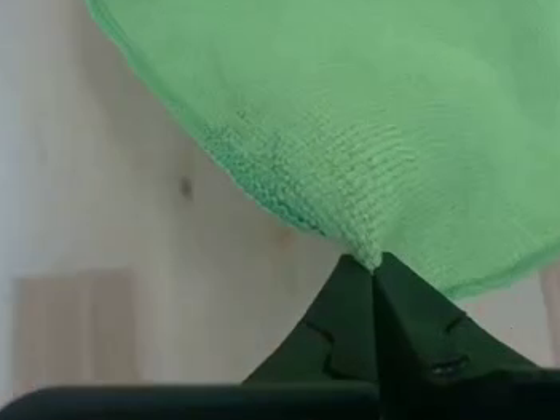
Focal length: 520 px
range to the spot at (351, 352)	6.6 cm
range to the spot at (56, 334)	16.7 cm
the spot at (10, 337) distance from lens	16.6 cm
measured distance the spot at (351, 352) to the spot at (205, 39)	12.9 cm
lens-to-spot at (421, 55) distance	17.3 cm
